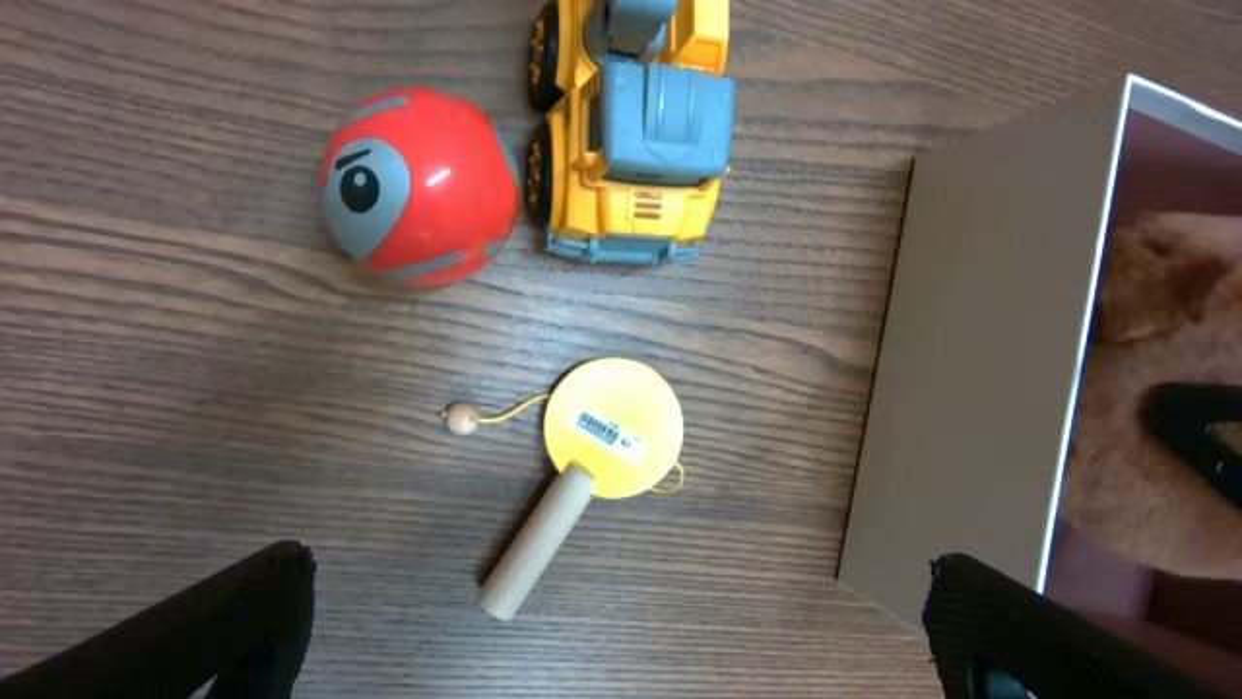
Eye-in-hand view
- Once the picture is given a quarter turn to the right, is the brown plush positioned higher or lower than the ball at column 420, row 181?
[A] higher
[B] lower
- [B] lower
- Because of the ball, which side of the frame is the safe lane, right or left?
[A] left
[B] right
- [B] right
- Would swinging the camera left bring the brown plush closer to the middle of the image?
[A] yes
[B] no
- [B] no
